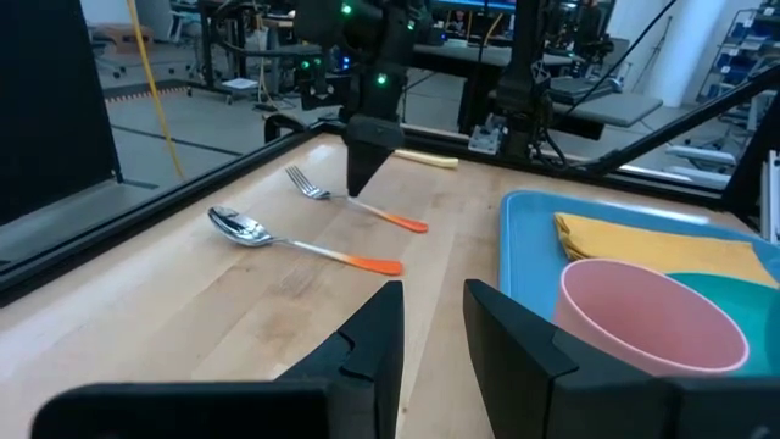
Q: Give the horizontal offset in the image from the fingertips to the fork seen at [318, 193]. Answer in a sentence.
A: It comes to 10.9 cm to the left.
Q: Forward distance along the tool axis, fingertips to the fork seen at [318, 193]? Tell me briefly.
A: Around 40.1 cm forward.
